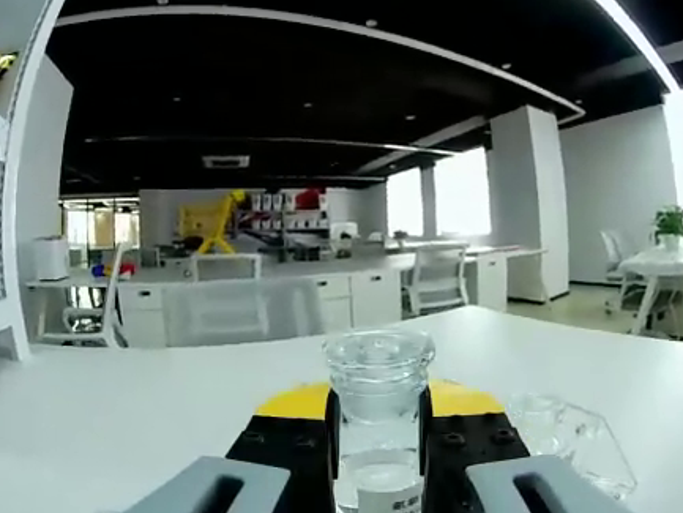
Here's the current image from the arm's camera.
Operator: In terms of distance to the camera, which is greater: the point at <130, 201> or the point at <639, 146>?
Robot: point at <130, 201>
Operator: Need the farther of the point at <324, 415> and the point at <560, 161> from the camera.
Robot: point at <560, 161>
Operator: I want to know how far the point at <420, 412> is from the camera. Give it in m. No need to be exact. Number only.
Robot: 0.1
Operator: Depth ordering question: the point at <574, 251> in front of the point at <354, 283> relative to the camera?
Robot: no
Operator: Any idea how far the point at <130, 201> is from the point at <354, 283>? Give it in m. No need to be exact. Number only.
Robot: 4.5
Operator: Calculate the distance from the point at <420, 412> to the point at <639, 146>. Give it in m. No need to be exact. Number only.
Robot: 5.0
